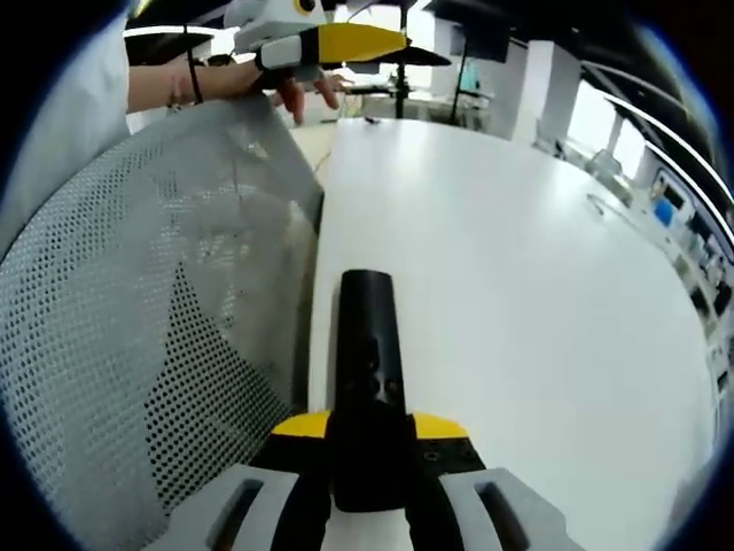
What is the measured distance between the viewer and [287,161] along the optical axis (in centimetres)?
22.1

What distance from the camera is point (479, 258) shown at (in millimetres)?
209

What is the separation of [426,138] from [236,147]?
0.467 m

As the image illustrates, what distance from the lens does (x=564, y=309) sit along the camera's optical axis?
17.5cm

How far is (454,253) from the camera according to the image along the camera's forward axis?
0.696 ft

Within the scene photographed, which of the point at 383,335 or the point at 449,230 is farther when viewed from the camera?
the point at 449,230

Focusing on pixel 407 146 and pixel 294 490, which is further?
pixel 407 146

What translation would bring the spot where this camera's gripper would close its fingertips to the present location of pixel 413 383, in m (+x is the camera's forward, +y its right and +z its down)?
(0.010, 0.016, -0.002)

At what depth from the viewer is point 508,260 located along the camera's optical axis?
211 millimetres

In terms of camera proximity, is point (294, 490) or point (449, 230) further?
point (449, 230)

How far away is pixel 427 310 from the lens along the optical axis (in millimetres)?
171

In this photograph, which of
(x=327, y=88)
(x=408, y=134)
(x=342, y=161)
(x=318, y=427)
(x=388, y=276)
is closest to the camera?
(x=318, y=427)

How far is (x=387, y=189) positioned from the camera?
0.282 meters

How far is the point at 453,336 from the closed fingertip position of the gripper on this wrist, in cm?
6.2

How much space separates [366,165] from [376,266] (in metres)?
0.219

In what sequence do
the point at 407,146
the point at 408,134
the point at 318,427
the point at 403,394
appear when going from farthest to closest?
1. the point at 408,134
2. the point at 407,146
3. the point at 403,394
4. the point at 318,427

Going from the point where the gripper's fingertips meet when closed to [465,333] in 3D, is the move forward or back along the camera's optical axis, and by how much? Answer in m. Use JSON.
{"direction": "forward", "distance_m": 0.032}

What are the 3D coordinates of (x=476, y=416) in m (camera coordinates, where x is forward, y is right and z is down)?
(0.124, 0.066, 0.073)

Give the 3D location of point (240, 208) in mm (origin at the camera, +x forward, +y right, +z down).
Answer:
(168, -103, -70)

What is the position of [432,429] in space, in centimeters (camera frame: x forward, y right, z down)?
(8.3, 2.6, 5.3)

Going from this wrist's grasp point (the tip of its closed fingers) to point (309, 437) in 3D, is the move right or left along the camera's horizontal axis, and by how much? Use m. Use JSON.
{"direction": "left", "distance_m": 0.034}

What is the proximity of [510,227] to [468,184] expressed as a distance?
0.363ft

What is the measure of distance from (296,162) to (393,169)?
15.5cm

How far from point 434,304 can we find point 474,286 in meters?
0.044

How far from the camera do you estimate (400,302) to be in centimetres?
17.5

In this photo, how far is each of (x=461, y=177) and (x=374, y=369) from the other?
341 millimetres

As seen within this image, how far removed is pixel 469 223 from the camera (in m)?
0.245
